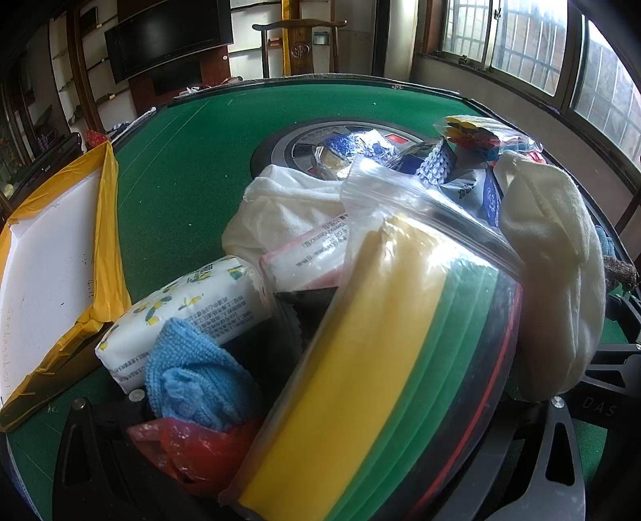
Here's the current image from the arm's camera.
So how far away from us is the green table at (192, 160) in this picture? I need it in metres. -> Approx. 0.244 m.
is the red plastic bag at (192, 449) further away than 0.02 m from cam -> Yes.
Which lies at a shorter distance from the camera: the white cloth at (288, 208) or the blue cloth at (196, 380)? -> The blue cloth.
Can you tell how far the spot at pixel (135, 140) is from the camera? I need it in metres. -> Approx. 0.327 m.
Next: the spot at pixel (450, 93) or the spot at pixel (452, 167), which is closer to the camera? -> The spot at pixel (452, 167).
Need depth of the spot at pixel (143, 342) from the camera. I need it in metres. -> Approx. 0.060 m.
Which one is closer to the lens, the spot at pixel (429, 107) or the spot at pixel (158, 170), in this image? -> The spot at pixel (158, 170).
